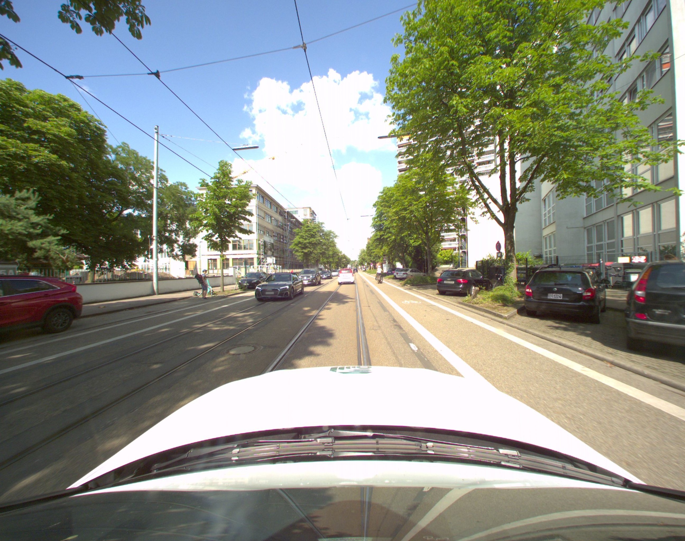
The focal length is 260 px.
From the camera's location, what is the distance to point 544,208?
25.8 meters

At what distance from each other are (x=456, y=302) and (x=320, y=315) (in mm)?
5900

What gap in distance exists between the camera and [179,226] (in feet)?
92.9

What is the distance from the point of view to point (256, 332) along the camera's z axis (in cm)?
632

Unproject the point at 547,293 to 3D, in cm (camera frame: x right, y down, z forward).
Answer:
(554, 67, 711)

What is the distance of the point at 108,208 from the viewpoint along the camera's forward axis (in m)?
21.4

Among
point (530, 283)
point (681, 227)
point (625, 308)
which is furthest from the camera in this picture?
point (681, 227)

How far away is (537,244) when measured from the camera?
90.3 feet

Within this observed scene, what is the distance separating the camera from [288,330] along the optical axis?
646cm

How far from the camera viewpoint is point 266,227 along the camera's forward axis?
66168mm

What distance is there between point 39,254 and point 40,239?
9.63 ft

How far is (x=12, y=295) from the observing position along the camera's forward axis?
20.9 feet

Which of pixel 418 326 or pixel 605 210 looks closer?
pixel 418 326

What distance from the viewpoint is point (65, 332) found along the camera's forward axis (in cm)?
739

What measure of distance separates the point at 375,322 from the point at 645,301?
509 cm

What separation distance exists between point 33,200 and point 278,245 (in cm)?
6101

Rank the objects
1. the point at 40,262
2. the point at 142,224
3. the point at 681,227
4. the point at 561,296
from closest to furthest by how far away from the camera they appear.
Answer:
1. the point at 561,296
2. the point at 681,227
3. the point at 40,262
4. the point at 142,224

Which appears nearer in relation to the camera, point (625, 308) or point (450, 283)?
point (625, 308)

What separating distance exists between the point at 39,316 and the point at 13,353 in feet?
6.17

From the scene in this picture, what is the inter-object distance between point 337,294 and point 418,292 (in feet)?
16.3

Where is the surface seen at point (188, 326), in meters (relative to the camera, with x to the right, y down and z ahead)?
(-4.66, 1.65, 7.51)

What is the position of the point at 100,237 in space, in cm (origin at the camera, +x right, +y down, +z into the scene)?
(-2199, -281, 2286)

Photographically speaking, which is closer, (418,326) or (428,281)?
(418,326)
